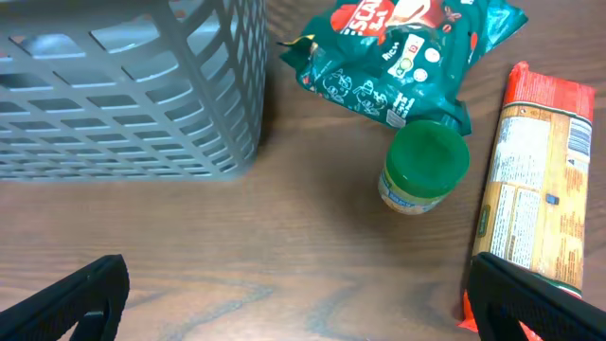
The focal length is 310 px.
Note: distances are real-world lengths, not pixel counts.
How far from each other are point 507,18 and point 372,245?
30.1 centimetres

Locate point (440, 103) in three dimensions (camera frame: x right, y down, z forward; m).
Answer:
(0.133, -0.062, 0.290)

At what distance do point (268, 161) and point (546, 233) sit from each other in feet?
0.924

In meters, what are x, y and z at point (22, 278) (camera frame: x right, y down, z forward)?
(-0.302, 0.120, 0.331)

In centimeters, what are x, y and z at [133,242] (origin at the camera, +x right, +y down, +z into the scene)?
(-18.3, 8.1, 33.6)

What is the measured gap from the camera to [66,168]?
29.5cm

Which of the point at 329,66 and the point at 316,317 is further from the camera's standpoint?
the point at 329,66

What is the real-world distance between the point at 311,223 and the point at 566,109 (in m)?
0.295

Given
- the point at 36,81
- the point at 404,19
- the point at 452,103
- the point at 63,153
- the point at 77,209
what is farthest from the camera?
the point at 77,209

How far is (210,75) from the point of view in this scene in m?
0.186

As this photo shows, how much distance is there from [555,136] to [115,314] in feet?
1.282

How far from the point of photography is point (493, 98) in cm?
37.0

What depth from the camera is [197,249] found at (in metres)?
0.327

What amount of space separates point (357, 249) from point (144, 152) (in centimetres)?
21.7

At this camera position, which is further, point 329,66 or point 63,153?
point 329,66

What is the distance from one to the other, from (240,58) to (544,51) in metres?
0.403

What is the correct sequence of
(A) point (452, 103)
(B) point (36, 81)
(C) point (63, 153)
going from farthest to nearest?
(A) point (452, 103)
(C) point (63, 153)
(B) point (36, 81)

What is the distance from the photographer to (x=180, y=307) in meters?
0.305

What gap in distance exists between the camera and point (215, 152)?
10.48 inches

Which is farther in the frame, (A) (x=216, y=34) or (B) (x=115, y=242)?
(B) (x=115, y=242)

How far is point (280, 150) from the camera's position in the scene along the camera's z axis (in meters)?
0.367

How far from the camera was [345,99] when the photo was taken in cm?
35.1

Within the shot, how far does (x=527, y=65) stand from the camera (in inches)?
13.85
